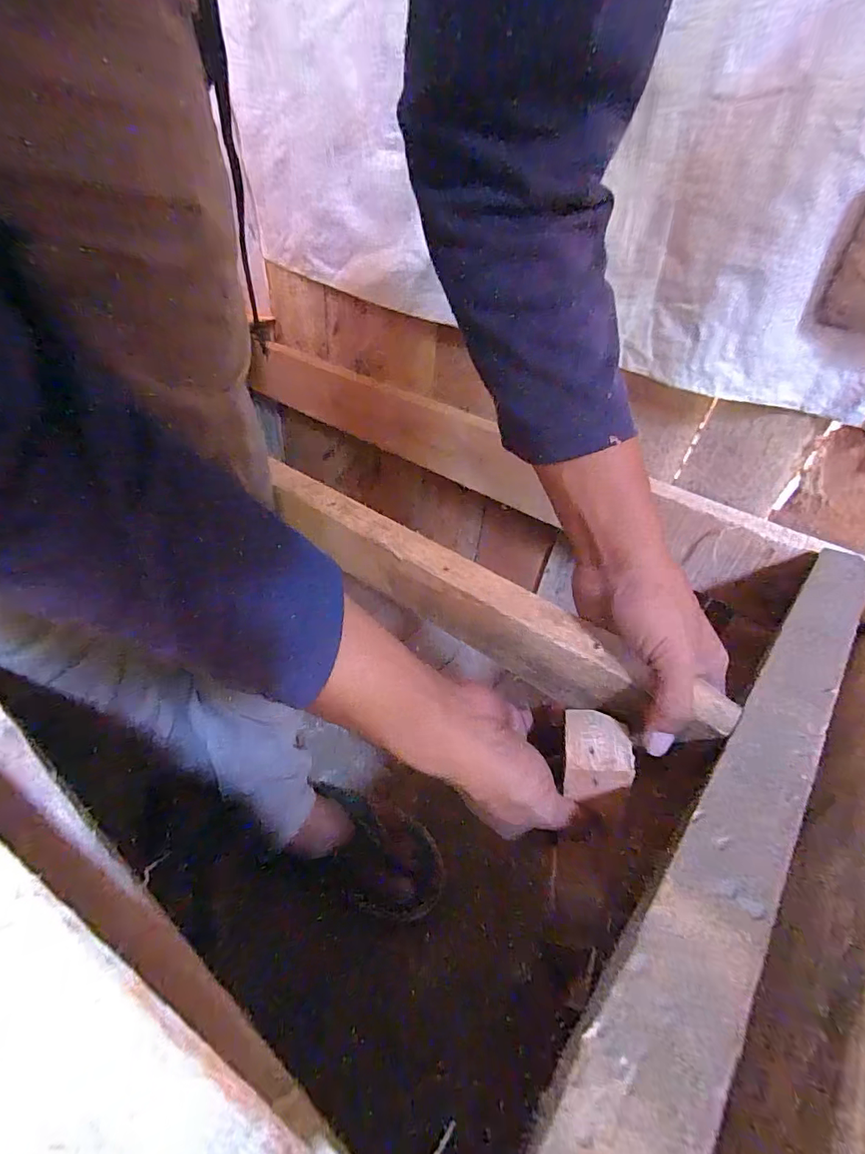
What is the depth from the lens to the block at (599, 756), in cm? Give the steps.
Edge pixels: (586, 709), (586, 802)
Actual span parallel to the image plane: about 5.4 cm
Span in the image = 802 - 709 = 93 px
Focal length: about 480 px
Depth = focal length * actual span / span in the image = 480 * 5.4 / 93 = 27.9 cm
